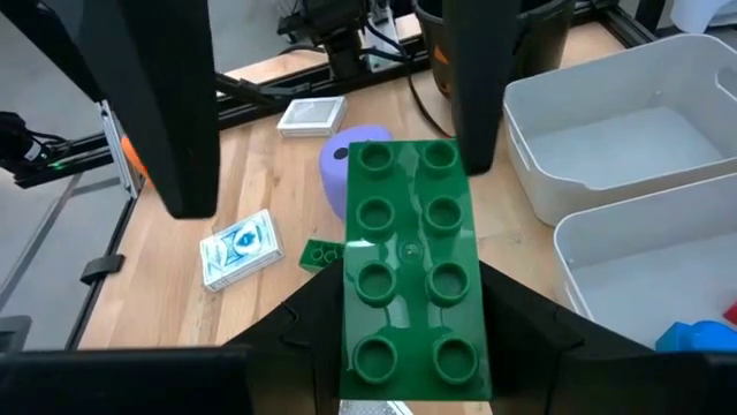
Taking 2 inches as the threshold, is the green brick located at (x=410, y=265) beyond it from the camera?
yes
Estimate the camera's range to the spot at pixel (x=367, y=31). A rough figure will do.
60 centimetres
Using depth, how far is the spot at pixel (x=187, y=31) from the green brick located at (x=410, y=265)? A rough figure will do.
7 centimetres
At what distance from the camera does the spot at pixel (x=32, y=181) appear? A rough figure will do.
67 centimetres
